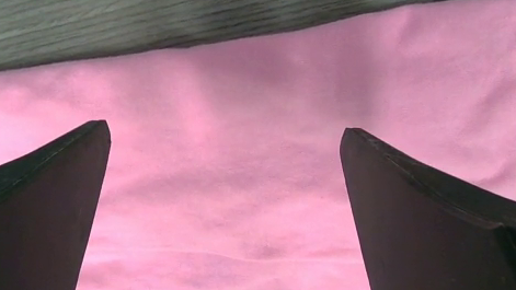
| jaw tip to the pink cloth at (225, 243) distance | 9.7 cm |
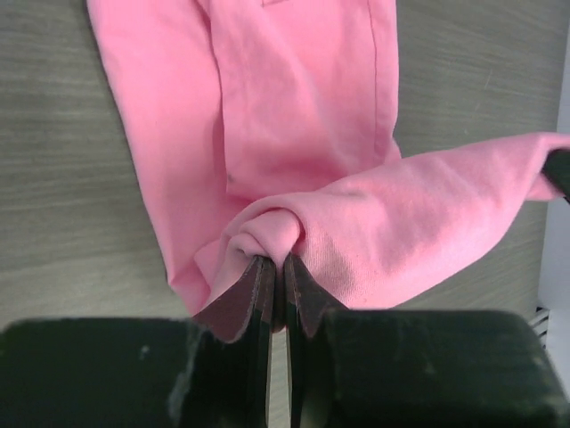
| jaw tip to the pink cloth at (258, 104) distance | 13.8 cm |
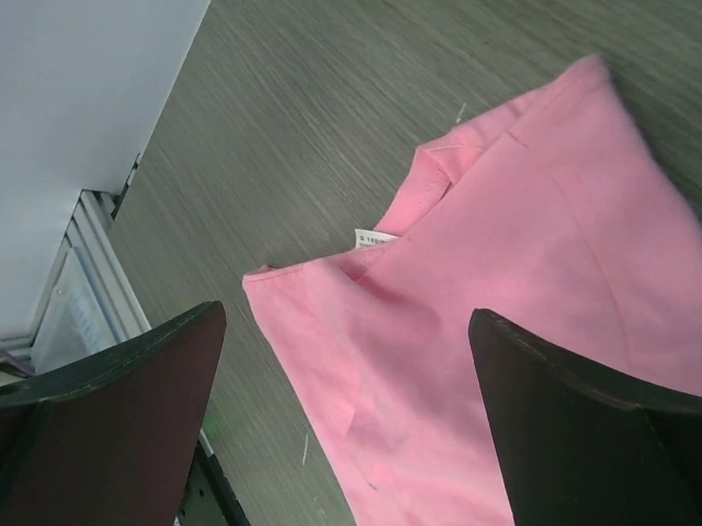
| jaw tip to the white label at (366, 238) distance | 11.3 cm |
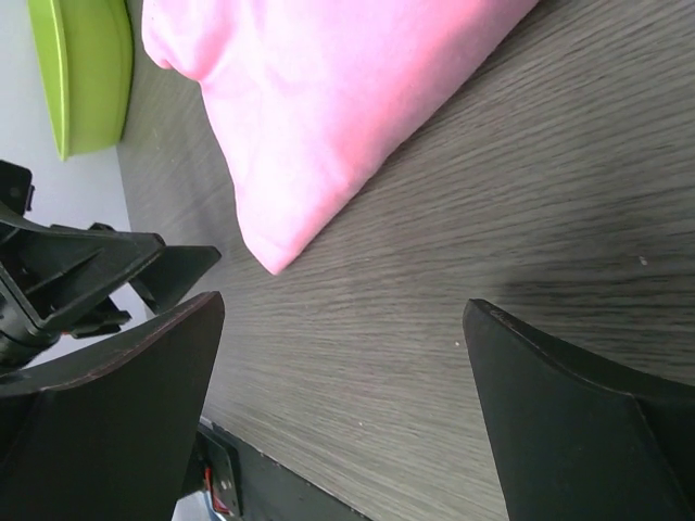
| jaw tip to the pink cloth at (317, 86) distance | 8.6 cm |
